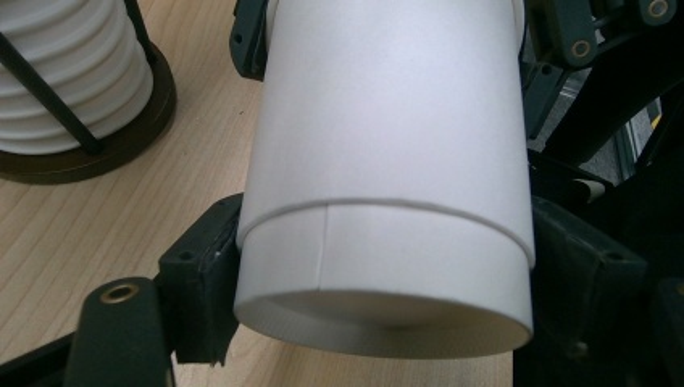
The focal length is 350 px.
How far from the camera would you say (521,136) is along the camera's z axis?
0.074 m

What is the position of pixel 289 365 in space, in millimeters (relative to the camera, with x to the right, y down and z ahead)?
(-23, 74, 151)

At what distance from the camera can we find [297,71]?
72 mm

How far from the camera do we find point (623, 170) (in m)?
1.100

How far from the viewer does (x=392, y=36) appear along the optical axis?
67 mm

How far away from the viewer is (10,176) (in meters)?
0.162

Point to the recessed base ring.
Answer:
(387, 274)

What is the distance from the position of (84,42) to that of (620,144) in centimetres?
145.1

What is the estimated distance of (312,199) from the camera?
6.0 centimetres

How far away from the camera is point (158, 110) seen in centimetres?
18.7

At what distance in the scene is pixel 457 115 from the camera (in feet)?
0.209

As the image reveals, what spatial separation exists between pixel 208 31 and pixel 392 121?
0.220 m

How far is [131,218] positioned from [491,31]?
17.1 cm

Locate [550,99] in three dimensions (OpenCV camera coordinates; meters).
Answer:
(0.067, -0.030, 0.111)

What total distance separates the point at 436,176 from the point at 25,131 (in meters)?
0.179

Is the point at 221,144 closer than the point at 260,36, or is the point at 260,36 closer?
the point at 260,36

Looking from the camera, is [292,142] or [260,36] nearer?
[292,142]

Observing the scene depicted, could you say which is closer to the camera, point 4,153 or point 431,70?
point 431,70
